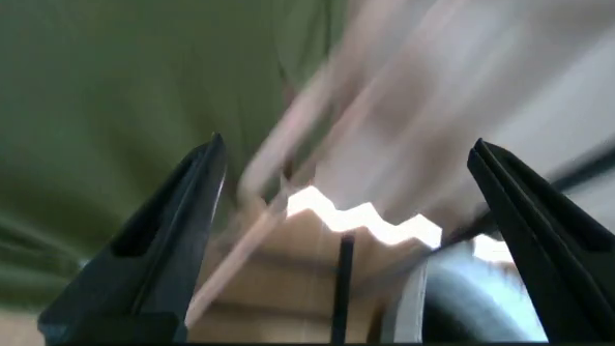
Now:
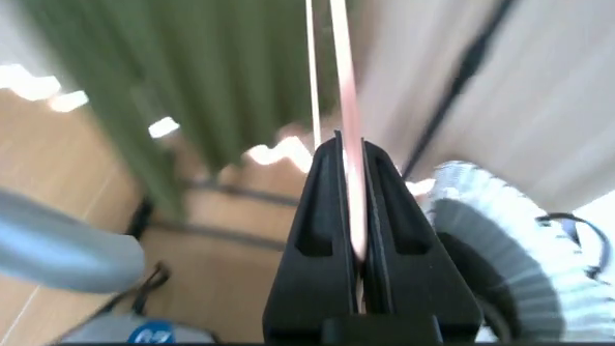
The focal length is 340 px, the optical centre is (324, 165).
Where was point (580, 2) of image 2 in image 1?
out of view
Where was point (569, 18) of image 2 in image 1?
[603, 104]
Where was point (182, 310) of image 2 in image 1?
out of view
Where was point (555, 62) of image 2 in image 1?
[575, 142]
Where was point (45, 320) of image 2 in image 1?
out of view
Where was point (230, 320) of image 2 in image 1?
out of view
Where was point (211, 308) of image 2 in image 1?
out of view
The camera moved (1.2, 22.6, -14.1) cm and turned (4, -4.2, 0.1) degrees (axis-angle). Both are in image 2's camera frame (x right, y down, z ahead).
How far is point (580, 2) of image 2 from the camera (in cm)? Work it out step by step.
Match in image 1: out of view, so can't triangulate
Depth by eye ≈ 62.9 cm
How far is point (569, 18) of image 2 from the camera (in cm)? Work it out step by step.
Match in image 1: (603, 104)
Lens distortion: small
Without the rotation = (603, 104) rotated by (-4, 4.2, -0.1) degrees = (644, 124)
Disparity in y = 124 − 18 = 106 px
Pixels from centre = 124 − 165 = -41 px
Depth = (focal length × move down − pixels from centre × move ahead) / disparity = (340 × 22.6 − (-41) × (-14.1)) / 106 = (7684 − 578.1) / 106 = 7105.9 / 106 = 67.0 cm
